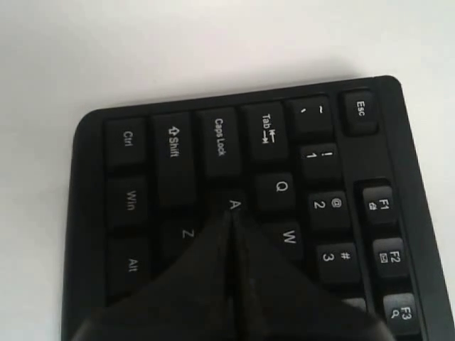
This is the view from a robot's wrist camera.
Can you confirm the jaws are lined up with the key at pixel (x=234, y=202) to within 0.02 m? yes
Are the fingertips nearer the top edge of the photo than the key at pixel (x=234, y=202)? no
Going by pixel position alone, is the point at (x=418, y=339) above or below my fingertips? below
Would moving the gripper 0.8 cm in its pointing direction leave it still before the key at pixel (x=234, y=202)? yes
